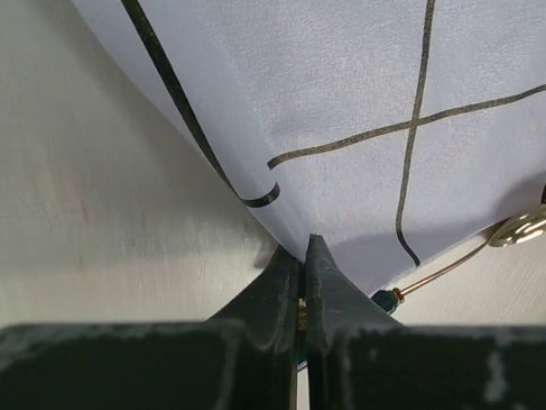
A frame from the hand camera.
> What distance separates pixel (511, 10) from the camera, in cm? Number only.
12.8
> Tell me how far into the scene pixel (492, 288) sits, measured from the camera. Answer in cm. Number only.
24.1
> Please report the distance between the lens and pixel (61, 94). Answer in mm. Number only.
97
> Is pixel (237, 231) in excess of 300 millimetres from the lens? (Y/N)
N
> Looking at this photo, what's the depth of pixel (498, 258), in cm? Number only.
22.3
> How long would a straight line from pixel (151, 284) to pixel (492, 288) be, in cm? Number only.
19.3
